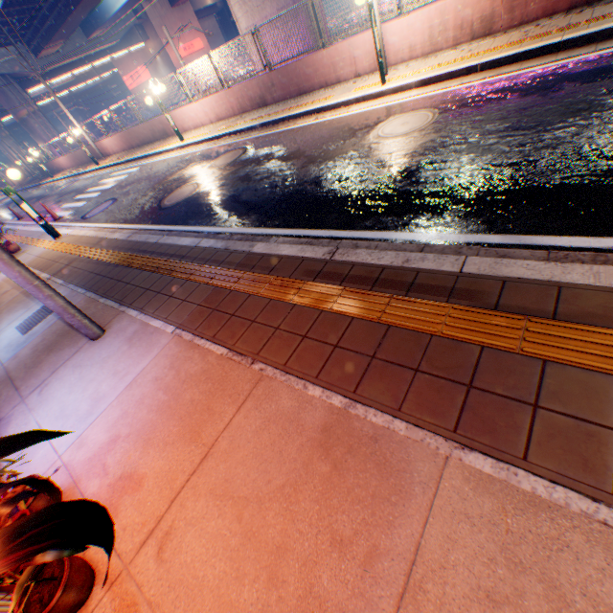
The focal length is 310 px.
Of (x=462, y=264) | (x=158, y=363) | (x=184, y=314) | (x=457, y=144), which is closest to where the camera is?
(x=462, y=264)

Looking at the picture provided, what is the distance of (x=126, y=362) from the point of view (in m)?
3.55

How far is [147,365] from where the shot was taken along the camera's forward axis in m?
3.36

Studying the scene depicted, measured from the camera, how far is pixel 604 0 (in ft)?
20.5

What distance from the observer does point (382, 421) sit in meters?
2.02

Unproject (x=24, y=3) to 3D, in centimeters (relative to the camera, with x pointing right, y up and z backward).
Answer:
(-1974, 2122, -2145)

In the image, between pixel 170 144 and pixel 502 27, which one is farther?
pixel 170 144

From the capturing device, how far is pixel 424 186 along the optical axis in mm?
4270

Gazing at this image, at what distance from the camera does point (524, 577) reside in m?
1.34

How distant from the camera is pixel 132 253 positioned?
6.08 meters

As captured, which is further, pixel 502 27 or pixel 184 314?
pixel 502 27

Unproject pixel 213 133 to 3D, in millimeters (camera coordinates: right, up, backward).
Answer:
(-3885, 7192, -12750)

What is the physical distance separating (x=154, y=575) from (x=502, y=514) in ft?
6.64

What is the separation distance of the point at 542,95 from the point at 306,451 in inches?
252

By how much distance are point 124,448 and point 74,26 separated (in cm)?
3603

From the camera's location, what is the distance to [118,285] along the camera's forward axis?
5.20 metres

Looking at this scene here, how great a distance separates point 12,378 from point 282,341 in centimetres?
416

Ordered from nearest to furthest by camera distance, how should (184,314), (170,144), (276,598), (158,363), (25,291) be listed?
(276,598)
(158,363)
(184,314)
(25,291)
(170,144)

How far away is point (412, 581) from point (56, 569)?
82.5 inches

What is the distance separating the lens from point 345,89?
9.44m

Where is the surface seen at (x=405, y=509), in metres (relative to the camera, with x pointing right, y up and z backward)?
(0.53, -1.09, -1.65)

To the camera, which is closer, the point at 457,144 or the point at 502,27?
the point at 457,144

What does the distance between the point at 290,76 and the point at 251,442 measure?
12.5 metres
